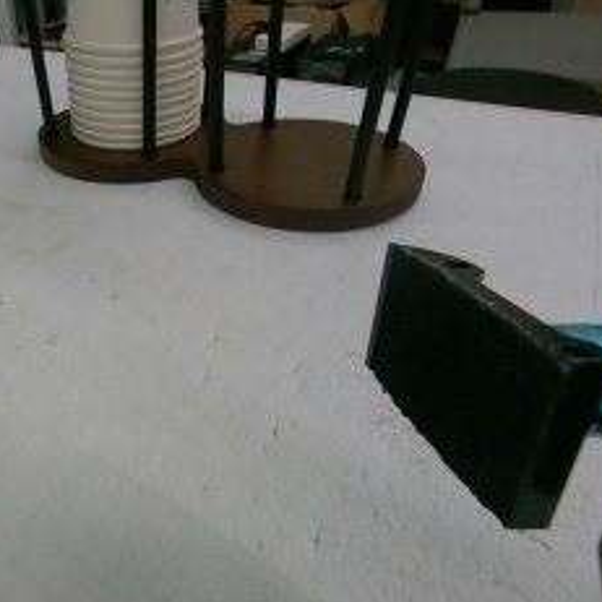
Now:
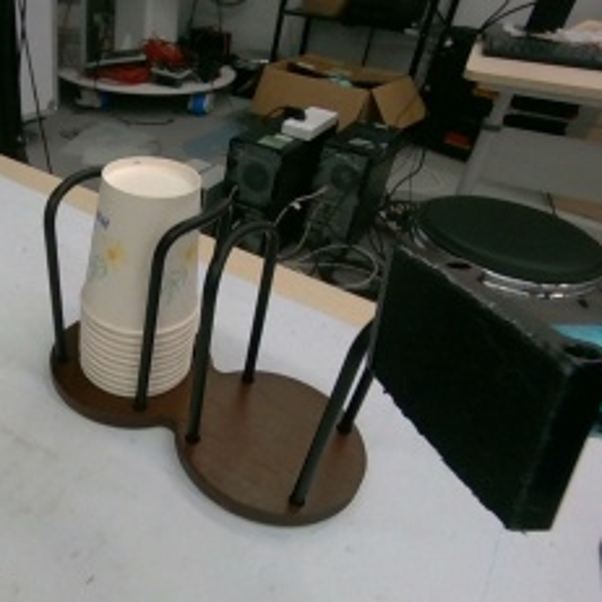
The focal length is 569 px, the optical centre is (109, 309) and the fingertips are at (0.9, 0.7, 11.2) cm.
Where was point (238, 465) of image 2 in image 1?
[274, 182]
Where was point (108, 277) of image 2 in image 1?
out of view
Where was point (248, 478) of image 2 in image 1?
[289, 189]
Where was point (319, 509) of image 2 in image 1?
[381, 200]
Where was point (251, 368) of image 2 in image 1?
[270, 117]
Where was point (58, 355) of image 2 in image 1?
[48, 132]
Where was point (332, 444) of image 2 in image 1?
[379, 157]
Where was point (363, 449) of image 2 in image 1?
[417, 155]
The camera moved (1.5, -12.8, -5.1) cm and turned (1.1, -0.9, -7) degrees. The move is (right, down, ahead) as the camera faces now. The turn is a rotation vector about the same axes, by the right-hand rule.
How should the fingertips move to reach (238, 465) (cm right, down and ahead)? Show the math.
Same point in image 1: (274, 182)
Lens distortion: small
Corrected for the turn = (274, 182) rotated by (-1.1, 0.9, 7) degrees = (297, 214)
Disparity in y = 214 - 465 = -251 px
Pixels from centre = 214 - 309 = -95 px
Depth = (focal length * move down - pixels from centre * move ahead) / disparity = (569 * (-12.8) - (-95) * (-5.1)) / (-251) = (-7283.2 - 484.5) / (-251) = -7767.7 / (-251) = 30.9 cm
Right of the camera = (x - centre x) * depth / focal length = (238 - 109) * 30.9 / 569 = 7.0 cm
Down from the camera = (y - centre y) * depth / focal length = (465 - 309) * 30.9 / 569 = 8.5 cm
Offset = (right, down, depth) - fingertips = (7.0, 8.5, 30.9) - (0.9, 0.7, 11.2) = (6.1, 7.8, 19.7) cm
Between the fingers? no
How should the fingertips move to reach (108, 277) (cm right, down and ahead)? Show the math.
Same point in image 1: out of view, so can't triangulate
Depth by eye: about 30.9 cm
Right of the camera = (x - centre x) * depth / focal length = (108 - 109) * 30.9 / 569 = -0.1 cm
Down from the camera = (y - centre y) * depth / focal length = (277 - 309) * 30.9 / 569 = -1.7 cm
Offset = (right, down, depth) - fingertips = (-0.1, -1.7, 30.9) - (0.9, 0.7, 11.2) = (-1.0, -2.4, 19.7) cm
Between the fingers? no
